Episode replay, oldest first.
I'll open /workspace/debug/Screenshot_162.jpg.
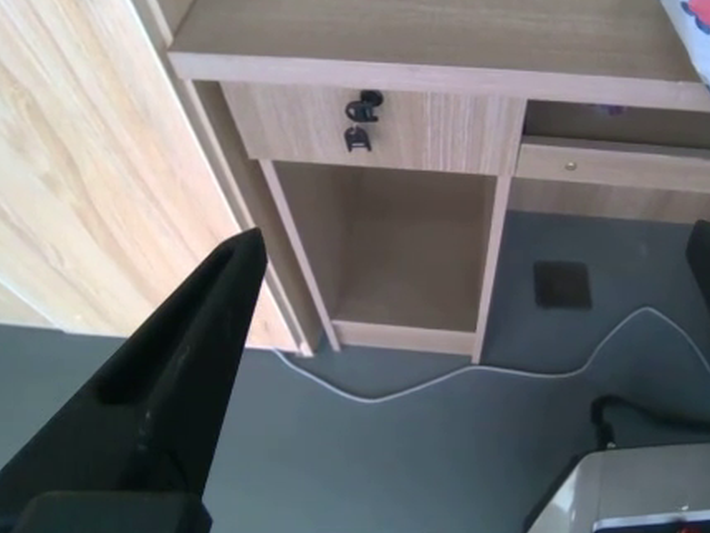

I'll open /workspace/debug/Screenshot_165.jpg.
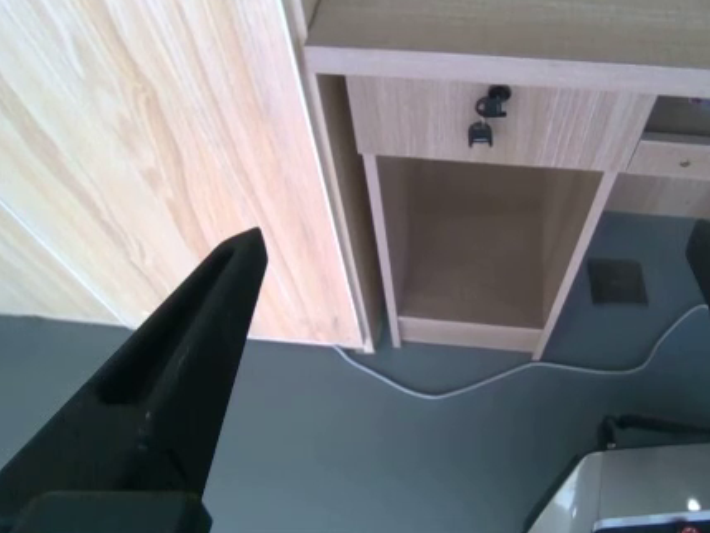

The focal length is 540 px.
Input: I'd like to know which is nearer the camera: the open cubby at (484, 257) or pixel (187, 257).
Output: pixel (187, 257)
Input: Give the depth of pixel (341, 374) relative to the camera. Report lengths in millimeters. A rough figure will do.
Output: 1090 mm
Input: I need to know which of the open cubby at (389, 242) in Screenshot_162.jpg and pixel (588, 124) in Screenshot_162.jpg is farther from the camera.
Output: the open cubby at (389, 242) in Screenshot_162.jpg
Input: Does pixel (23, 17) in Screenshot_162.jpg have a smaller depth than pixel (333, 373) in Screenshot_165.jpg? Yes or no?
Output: yes
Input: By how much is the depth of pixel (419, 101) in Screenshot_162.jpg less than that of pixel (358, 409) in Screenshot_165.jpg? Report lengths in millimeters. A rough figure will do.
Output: 522 mm
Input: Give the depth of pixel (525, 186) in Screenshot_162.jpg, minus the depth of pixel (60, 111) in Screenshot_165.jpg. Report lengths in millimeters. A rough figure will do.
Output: 550 mm
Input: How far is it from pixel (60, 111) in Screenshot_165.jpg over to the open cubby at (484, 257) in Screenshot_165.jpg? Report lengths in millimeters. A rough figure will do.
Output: 717 mm
